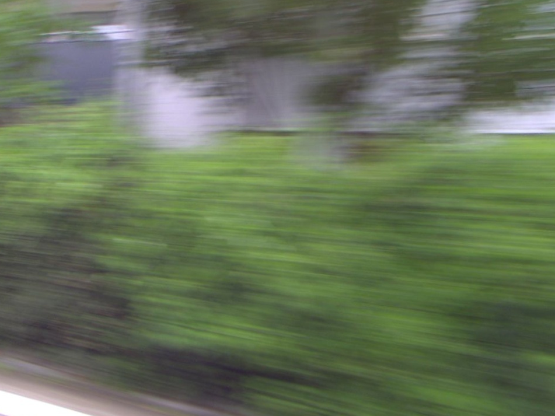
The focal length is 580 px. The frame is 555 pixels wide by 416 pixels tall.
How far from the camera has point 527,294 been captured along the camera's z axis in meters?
4.19

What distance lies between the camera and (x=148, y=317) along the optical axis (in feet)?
15.3

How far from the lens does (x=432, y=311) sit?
14.2ft

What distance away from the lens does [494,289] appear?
4.12 m

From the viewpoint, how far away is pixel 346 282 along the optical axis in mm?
4351

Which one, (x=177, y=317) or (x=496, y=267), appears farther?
(x=177, y=317)

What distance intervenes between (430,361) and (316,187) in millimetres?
1446

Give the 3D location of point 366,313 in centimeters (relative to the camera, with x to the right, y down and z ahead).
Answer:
(62, 73, 427)

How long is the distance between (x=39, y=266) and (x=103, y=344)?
1.00 metres

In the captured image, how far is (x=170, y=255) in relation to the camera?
4.66 m

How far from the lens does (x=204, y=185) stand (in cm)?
470

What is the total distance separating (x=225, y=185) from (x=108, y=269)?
1486 mm

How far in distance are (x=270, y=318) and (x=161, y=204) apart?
1.26m

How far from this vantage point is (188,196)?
14.8 feet

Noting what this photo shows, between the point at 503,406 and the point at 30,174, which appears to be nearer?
the point at 503,406

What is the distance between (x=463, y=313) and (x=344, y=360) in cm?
86

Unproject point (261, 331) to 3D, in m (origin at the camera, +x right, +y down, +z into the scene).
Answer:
(-0.12, 0.86, 4.18)

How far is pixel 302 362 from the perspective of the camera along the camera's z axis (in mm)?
4277

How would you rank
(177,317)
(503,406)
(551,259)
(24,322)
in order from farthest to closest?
(24,322), (177,317), (503,406), (551,259)

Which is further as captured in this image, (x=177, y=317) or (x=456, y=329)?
(x=177, y=317)

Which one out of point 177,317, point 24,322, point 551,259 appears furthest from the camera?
point 24,322

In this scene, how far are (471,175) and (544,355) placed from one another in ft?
4.37

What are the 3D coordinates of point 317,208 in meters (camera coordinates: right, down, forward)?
(0.29, 0.01, 4.52)
